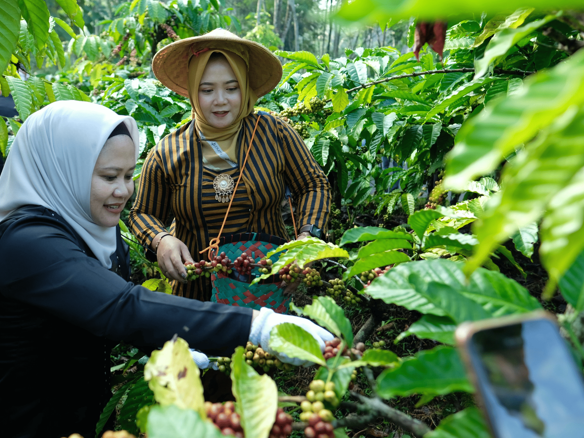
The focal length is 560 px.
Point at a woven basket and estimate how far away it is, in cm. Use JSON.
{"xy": [241, 283], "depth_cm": 151.2}
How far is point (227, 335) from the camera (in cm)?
115.5
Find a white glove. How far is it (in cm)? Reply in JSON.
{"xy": [277, 319], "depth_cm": 114.8}
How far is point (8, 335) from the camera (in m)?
1.363
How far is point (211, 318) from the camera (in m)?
1.167
